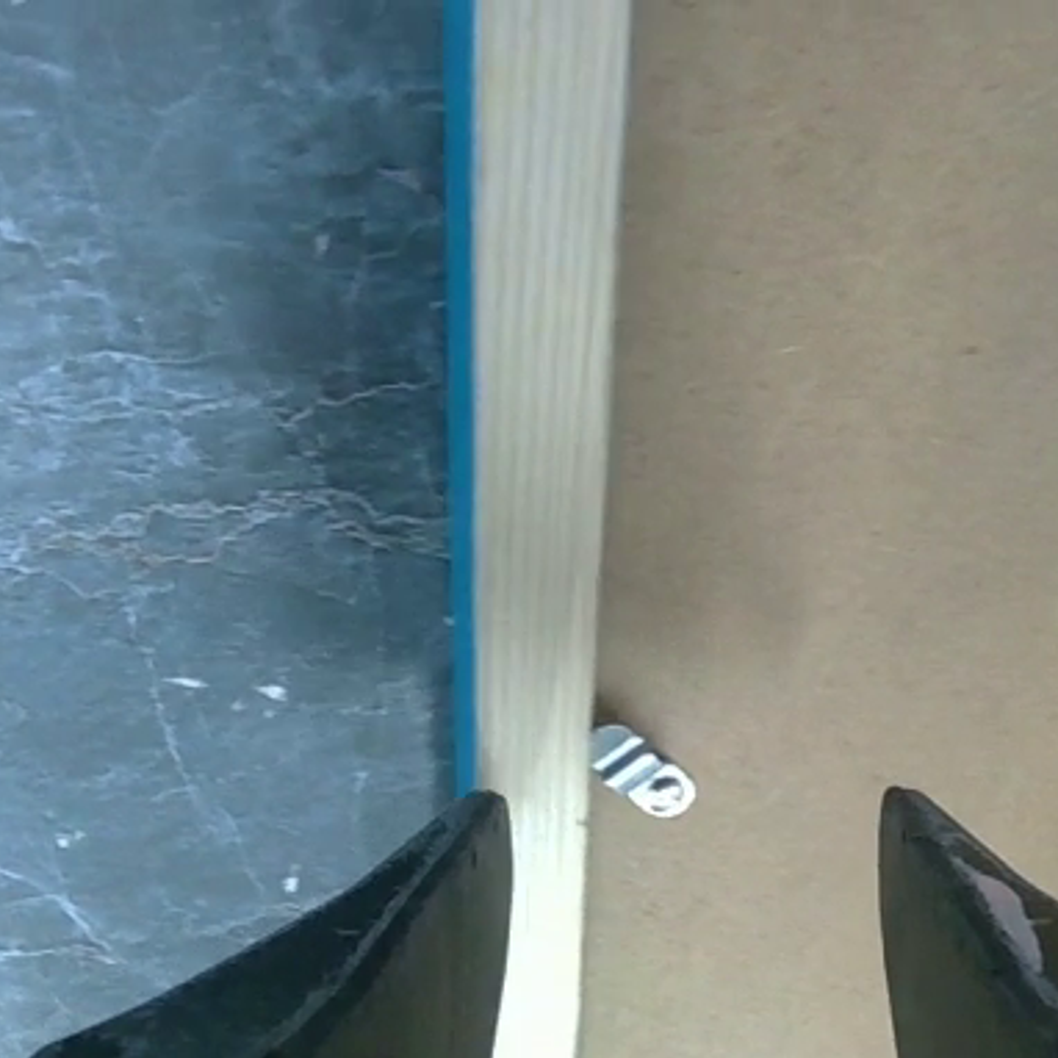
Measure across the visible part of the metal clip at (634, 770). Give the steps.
Actual size ≈ 1.7 cm
Edges: (594, 738), (685, 810)
Apparent size = sqrt((685 - 594)^2 + (810 - 738)^2) = 116 px
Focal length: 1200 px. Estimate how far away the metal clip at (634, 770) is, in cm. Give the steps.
Distance = focal length * actual size / apparent size = 1200 * 1.7 / 116 = 17.6 cm
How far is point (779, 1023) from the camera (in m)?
0.205
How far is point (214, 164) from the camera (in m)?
0.126
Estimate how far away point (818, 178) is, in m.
0.143
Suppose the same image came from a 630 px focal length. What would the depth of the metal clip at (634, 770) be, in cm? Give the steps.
Distance = focal length * actual size / apparent size = 630 * 1.7 / 116 = 9.2 cm
